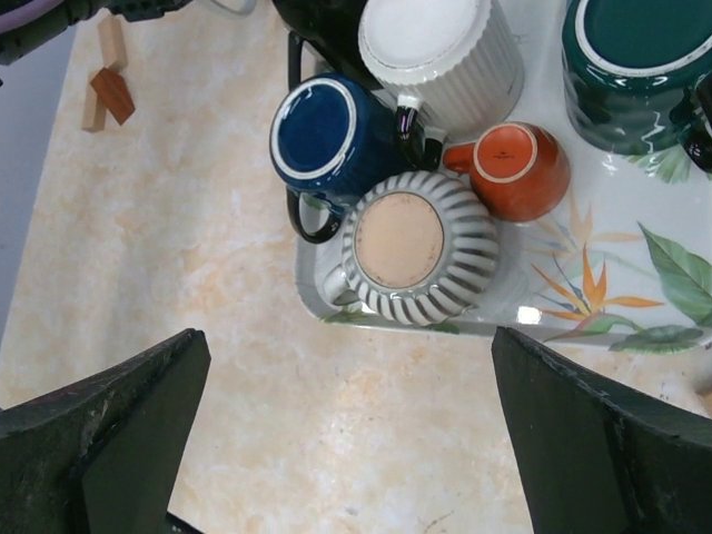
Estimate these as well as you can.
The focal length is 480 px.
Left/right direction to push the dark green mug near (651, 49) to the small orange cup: left.
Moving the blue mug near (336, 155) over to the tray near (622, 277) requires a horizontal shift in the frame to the right.
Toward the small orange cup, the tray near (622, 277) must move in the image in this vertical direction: up.
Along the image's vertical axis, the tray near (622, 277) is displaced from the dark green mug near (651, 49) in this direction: down.
